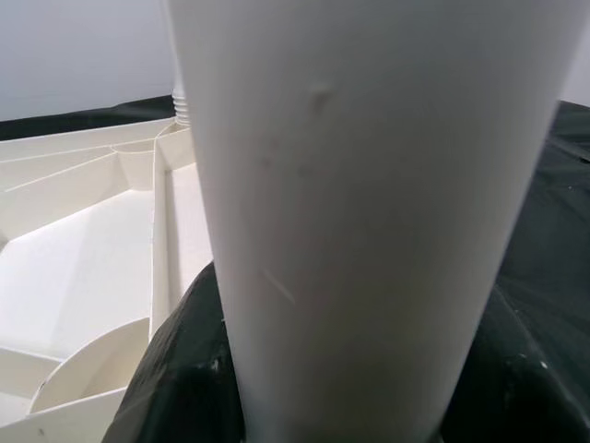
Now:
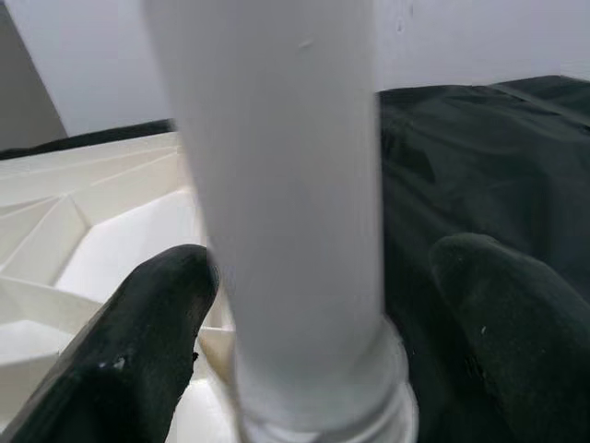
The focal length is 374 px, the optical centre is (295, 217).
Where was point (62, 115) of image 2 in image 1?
out of view
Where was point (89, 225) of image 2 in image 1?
[5, 240]
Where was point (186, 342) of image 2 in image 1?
on the gripper
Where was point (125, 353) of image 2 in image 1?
on the gripper
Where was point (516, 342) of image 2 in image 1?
on the gripper
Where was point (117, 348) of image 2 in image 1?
on the gripper
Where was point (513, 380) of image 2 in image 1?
on the gripper
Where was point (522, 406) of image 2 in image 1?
on the gripper
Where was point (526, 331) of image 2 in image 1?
on the gripper
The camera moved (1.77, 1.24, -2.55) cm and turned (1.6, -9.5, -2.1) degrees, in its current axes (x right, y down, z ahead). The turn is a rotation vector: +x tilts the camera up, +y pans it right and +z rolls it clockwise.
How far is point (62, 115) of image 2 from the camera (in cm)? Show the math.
In image 1: out of view, so can't triangulate
Depth ≈ 59.2 cm
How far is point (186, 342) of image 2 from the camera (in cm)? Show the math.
In image 1: it moves with the camera, so can't triangulate
Depth ≈ 7.1 cm
